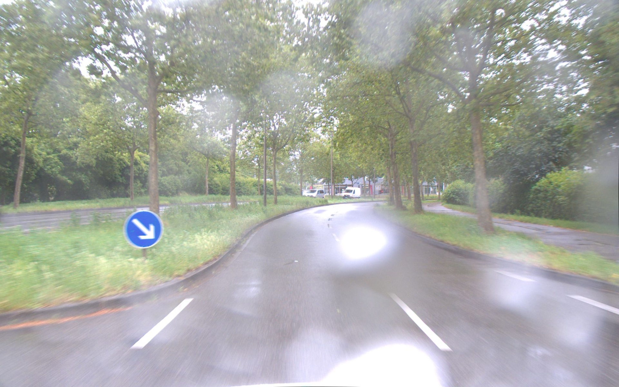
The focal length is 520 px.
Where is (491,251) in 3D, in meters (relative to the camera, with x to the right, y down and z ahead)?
(4.48, 1.48, 13.18)

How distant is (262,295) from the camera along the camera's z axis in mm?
7830

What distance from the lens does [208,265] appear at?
8780mm

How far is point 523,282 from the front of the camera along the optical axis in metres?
9.62

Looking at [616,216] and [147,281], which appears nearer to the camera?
[147,281]

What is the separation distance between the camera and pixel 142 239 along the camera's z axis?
853cm

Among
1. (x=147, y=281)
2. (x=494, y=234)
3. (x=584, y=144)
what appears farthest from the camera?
(x=584, y=144)

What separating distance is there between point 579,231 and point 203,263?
15652 millimetres

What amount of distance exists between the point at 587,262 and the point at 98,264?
9.11m

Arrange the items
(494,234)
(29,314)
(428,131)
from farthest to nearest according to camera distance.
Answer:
1. (428,131)
2. (494,234)
3. (29,314)

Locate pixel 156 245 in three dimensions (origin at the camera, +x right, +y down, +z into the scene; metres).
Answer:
(-2.63, 0.87, 8.63)

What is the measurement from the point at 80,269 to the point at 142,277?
3.69 ft

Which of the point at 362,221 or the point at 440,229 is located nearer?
the point at 440,229

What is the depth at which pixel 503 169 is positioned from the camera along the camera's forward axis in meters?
40.7

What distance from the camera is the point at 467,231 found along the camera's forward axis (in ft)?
57.1

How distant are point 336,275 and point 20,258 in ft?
17.1

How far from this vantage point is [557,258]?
11451 millimetres

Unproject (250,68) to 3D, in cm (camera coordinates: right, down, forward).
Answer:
(-242, -437, 1966)

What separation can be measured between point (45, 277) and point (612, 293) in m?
8.99

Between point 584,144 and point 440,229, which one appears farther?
point 584,144

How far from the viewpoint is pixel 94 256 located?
835 cm

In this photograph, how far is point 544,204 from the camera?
3448cm

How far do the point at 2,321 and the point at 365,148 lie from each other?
50101mm
